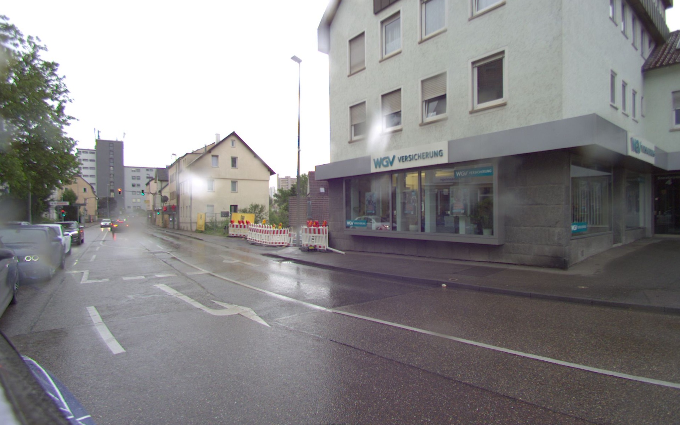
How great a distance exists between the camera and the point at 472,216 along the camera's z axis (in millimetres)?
10620

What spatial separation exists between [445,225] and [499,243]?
3148 mm

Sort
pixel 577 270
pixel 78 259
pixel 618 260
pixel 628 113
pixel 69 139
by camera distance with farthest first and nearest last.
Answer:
1. pixel 69 139
2. pixel 78 259
3. pixel 628 113
4. pixel 618 260
5. pixel 577 270

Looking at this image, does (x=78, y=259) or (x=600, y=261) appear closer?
(x=600, y=261)

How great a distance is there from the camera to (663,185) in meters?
16.8

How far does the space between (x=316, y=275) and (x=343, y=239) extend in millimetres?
2000

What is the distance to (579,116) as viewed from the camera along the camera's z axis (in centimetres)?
793

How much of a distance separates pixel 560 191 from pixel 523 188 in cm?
90

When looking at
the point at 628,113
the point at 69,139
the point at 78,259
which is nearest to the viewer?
the point at 628,113

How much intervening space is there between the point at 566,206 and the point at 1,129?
3153 cm

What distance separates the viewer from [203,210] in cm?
4119

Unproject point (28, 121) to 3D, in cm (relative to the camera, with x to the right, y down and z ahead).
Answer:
(-1947, -556, 2243)

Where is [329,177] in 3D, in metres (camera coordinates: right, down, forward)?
(-0.20, -1.43, 15.22)

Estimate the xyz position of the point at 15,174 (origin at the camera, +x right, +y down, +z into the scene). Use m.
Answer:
(-17.83, -2.01, 19.75)

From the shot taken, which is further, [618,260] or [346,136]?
[346,136]

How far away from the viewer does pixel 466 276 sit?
30.7ft

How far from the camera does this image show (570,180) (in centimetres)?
876

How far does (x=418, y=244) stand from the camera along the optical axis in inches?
483

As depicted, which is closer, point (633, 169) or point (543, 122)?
point (543, 122)

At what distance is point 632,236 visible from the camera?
12604 mm

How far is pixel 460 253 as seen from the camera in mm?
10941

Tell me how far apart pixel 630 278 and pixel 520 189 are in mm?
3092

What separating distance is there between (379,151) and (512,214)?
18.4ft
